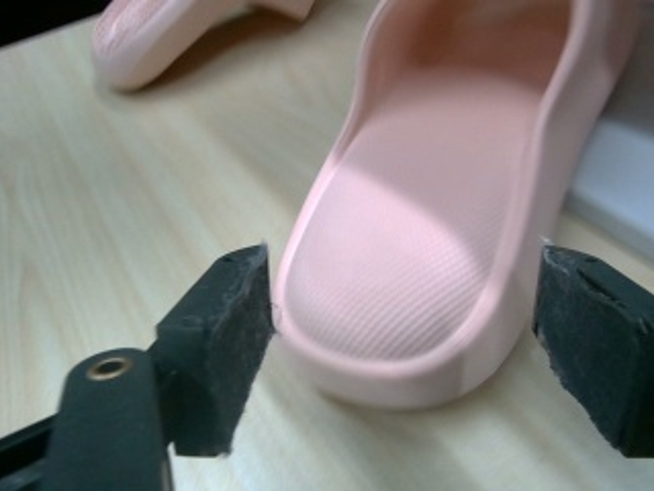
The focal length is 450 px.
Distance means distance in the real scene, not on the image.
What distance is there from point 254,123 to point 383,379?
0.616 ft

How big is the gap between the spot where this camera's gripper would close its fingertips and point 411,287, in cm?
3.6

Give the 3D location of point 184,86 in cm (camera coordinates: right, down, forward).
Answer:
(-9.8, -11.1, 31.9)

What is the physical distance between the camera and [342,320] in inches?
5.72

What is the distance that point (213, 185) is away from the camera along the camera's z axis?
9.37 inches

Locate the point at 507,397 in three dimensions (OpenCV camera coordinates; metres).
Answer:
(0.058, 0.049, 0.138)

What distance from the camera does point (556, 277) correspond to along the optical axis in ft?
0.28

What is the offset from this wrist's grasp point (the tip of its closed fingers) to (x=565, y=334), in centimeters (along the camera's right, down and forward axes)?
(2.7, 1.1, -3.0)

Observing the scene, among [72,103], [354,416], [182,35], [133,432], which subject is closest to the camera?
[133,432]

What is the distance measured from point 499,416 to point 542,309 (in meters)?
0.06

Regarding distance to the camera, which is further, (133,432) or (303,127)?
(303,127)

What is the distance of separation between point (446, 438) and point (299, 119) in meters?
0.20

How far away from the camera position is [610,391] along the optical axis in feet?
0.22

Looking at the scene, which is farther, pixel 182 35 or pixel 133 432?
pixel 182 35

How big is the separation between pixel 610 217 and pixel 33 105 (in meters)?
0.37

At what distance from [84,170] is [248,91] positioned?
0.363 ft

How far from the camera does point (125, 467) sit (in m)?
0.05

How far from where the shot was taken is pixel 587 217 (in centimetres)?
17.7

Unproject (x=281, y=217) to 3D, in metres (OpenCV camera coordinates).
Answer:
(-0.021, -0.013, 0.213)

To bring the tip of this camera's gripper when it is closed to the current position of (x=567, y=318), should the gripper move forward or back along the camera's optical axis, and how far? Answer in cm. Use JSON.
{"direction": "back", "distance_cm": 3.1}

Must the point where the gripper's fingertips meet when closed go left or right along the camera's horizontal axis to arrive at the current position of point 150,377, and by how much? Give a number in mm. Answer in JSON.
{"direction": "left", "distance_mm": 43}

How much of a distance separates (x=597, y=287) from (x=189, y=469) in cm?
13.0

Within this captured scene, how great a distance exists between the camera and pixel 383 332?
13.9 centimetres

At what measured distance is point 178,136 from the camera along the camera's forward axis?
27.6 cm

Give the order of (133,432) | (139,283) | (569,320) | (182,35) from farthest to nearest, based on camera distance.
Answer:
(182,35)
(139,283)
(569,320)
(133,432)

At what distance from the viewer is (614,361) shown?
0.220ft
